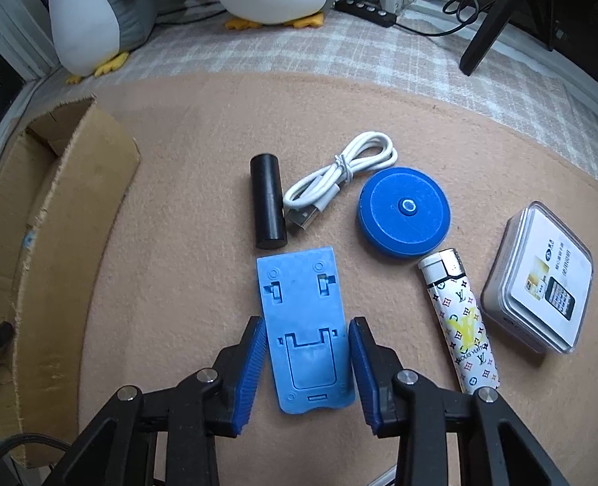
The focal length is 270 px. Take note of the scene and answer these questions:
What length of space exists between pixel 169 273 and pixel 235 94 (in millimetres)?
141

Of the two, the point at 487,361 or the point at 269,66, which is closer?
the point at 487,361

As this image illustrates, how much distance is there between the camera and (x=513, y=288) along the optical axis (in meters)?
0.104

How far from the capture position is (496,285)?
0.114 meters

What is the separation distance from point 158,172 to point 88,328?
0.125 metres

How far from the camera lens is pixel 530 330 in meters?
0.099

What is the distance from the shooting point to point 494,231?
0.448 ft

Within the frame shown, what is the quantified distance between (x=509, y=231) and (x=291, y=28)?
10.47 inches

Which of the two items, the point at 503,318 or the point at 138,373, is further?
the point at 138,373

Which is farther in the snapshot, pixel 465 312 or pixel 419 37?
pixel 419 37

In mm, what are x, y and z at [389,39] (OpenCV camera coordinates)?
(85, -197, 199)

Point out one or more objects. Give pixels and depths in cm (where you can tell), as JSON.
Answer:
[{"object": "flat blue phone stand", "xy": [305, 327], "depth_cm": 11.5}, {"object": "blue round case", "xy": [406, 211], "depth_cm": 13.2}, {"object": "patterned lighter", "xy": [461, 323], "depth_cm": 11.5}, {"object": "black cylinder", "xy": [267, 207], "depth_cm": 14.0}, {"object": "clear boxed card pack", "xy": [539, 278]}, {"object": "white USB cable", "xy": [330, 177]}]

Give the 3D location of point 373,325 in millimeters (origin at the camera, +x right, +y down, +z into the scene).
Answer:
(38, 42, 131)

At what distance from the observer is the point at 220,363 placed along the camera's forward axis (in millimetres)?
86

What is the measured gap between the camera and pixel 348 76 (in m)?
0.185

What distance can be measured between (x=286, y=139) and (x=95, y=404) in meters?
0.233

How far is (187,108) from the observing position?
191mm

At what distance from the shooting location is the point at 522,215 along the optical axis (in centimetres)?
11.8
